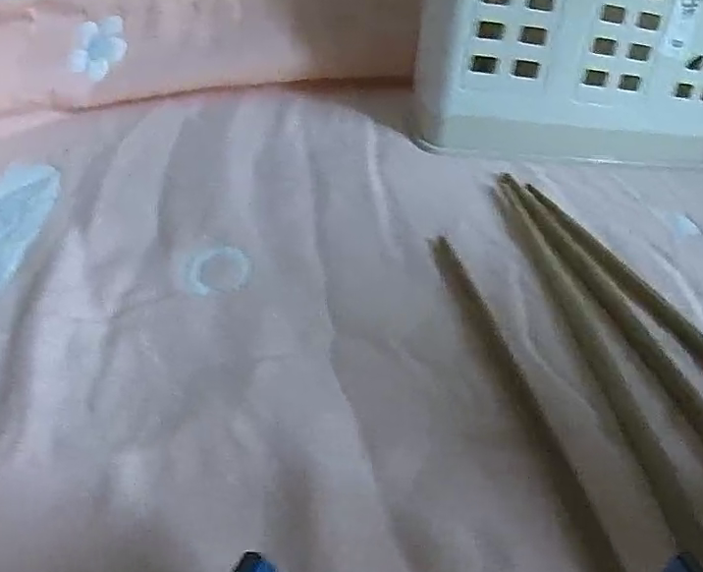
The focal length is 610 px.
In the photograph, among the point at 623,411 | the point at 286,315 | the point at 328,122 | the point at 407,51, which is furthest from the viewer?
the point at 407,51

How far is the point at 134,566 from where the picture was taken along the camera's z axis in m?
0.142

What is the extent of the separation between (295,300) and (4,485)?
122 millimetres

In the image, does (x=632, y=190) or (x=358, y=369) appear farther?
(x=632, y=190)

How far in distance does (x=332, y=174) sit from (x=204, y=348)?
127mm

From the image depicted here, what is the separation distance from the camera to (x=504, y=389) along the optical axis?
0.189 metres

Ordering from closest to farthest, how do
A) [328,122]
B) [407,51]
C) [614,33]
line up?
[614,33]
[328,122]
[407,51]

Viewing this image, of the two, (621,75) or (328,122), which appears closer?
(621,75)

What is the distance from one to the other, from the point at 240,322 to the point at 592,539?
5.42 inches

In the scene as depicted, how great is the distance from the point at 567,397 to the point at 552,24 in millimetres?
198

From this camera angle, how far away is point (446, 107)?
31.1cm

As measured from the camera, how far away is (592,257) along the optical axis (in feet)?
0.822

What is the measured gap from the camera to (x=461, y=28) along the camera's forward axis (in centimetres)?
28.3

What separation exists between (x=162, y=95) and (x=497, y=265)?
0.270 meters

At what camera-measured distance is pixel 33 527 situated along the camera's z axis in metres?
0.150

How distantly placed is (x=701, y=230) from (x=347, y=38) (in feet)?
0.816

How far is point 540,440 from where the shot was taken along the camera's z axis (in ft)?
0.567

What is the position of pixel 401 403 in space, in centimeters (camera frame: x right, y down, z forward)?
(1.5, 3.6, 18.5)

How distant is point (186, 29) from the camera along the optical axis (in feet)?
1.216

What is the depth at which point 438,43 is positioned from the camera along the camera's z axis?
0.976 ft

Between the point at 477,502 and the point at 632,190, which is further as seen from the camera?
the point at 632,190

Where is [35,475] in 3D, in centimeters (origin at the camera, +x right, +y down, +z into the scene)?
(-10.1, 5.2, 16.4)

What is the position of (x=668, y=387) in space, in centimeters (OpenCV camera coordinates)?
(11.0, 3.3, 18.9)
